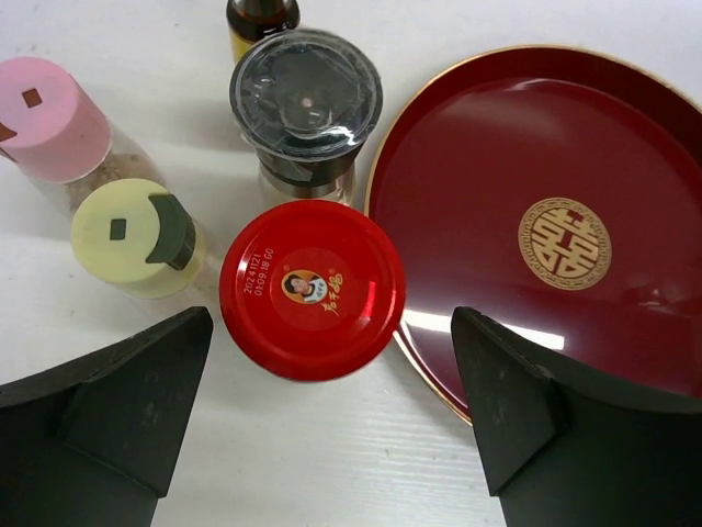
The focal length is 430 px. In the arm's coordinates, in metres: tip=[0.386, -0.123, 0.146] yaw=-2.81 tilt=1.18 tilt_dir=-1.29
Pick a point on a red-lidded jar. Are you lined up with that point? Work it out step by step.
Red-lidded jar: at (313, 279)
Going straight down, the gripper lands at: (329, 317)
Gap right in the picture ~ -0.005 m
Gap up in the picture ~ 0.013 m
Picture right, in the arm's axes = (cos(yaw), sin(yaw)) = (cos(-2.81), sin(-2.81)) = (-0.946, -0.326)
Picture up, in the arm's axes = (-sin(yaw), cos(yaw)) = (0.326, -0.946)
Move = gap right * picture right + gap up * picture up = -0.005 * (-0.946, -0.326) + 0.013 * (0.326, -0.946) = (0.009, -0.011) m
Goal = tip + move = (0.386, -0.123) + (0.009, -0.011) = (0.395, -0.134) m
Length of the move = sqrt(0.009**2 + (-0.011)**2) = 0.014 m
Lined up (within 0.02 m)? 0.014 < 0.02, so yes
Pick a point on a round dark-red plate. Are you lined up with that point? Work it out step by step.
Round dark-red plate: at (534, 197)
Going straight down, the gripper lands at: (329, 317)
Gap right in the picture ~ 0.162 m
Gap up in the picture ~ 0.115 m
Picture right, in the arm's axes = (cos(yaw), sin(yaw)) = (cos(-2.81), sin(-2.81)) = (-0.946, -0.326)
Picture up, in the arm's axes = (-sin(yaw), cos(yaw)) = (0.326, -0.946)
Move = gap right * picture right + gap up * picture up = 0.162 * (-0.946, -0.326) + 0.115 * (0.326, -0.946) = (-0.116, -0.162) m
Goal = tip + move = (0.386, -0.123) + (-0.116, -0.162) = (0.270, -0.285) m
Length of the move = sqrt((-0.116)**2 + (-0.162)**2) = 0.199 m
Lined up (within 0.02 m)? 0.199 >= 0.02, so no
